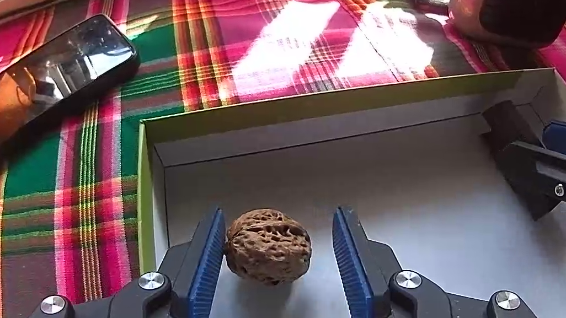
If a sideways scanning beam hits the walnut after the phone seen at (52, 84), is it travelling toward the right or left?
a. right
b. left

a

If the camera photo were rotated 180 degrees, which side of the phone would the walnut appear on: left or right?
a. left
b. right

a

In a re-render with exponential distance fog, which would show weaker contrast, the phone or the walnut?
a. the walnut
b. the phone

b

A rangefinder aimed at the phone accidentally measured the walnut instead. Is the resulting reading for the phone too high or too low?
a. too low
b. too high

a

